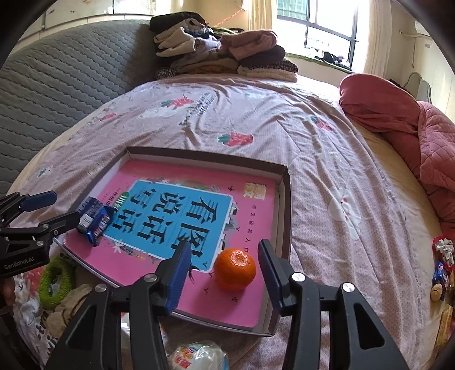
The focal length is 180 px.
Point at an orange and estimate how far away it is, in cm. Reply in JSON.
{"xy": [234, 267], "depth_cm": 14.4}
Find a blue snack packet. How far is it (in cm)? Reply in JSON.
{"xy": [97, 215], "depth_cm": 18.9}
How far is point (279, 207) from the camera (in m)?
0.226
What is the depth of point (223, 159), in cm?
27.1
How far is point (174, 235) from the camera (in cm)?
20.1
